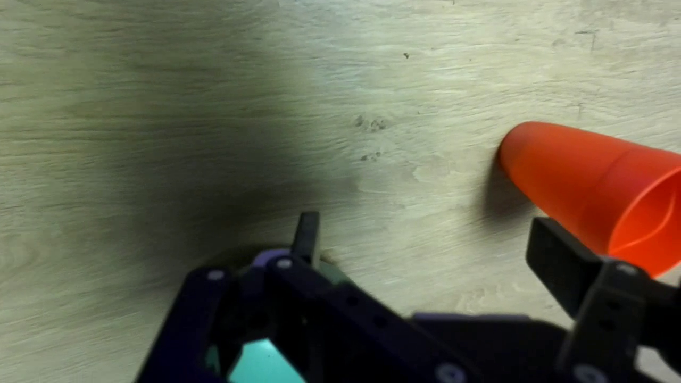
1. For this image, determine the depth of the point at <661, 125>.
368 millimeters
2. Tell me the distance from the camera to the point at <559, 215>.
270 millimeters
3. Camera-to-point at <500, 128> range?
325 millimeters
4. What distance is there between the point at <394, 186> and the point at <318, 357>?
234 millimeters
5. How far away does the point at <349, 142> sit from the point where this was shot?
296 millimeters
